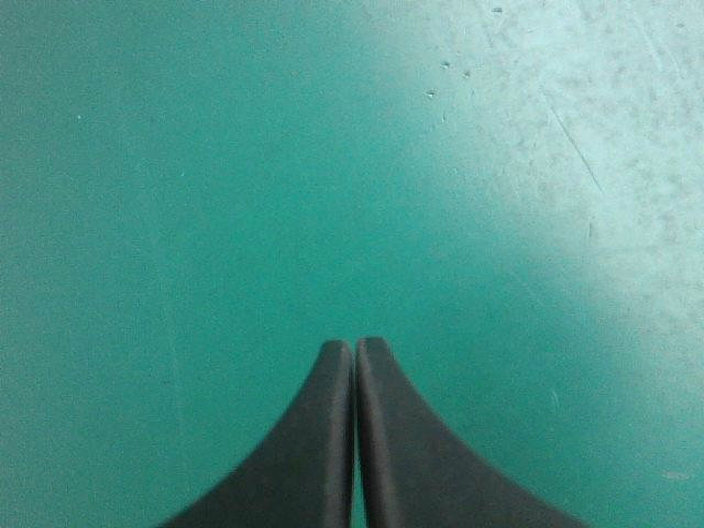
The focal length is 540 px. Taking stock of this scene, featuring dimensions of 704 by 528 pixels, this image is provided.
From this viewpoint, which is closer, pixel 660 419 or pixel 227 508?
pixel 227 508

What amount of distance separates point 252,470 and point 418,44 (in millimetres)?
210

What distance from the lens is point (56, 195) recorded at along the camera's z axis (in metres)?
0.315

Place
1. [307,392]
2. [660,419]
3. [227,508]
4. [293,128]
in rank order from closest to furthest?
[227,508] → [307,392] → [660,419] → [293,128]

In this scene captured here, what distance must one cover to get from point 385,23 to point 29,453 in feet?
1.028

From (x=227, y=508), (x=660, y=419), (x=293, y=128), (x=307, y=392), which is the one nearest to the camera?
(x=227, y=508)

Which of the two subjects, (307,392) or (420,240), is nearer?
(307,392)

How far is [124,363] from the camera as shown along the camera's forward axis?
0.979 feet

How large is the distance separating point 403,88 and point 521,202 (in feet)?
0.238

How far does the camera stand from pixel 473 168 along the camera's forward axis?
23.3cm

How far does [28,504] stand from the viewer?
1.065 ft

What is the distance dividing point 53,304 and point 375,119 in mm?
215

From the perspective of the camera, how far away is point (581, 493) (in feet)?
0.715

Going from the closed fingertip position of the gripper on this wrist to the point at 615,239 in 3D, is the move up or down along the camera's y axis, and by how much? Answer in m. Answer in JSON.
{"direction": "up", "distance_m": 0.031}

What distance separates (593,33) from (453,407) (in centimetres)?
16.3

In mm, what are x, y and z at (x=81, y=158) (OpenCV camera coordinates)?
(-149, -44, 308)

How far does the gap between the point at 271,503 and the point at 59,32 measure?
0.330 m

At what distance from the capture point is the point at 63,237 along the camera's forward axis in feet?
1.028

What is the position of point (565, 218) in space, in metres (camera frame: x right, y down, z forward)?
(0.087, -0.008, 0.220)

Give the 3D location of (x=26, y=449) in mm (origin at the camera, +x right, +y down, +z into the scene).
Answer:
(-189, 125, 324)

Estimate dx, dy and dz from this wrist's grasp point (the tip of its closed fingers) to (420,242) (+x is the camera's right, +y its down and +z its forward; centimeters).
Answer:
(3.0, -2.9, 12.1)

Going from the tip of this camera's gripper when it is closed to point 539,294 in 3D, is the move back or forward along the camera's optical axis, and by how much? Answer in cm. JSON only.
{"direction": "forward", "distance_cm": 10.3}

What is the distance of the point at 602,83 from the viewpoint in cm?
21.5

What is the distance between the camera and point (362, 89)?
25.0cm

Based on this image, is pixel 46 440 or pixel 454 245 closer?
pixel 454 245

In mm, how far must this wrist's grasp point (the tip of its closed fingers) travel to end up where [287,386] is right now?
153

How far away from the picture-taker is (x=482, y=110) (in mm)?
231
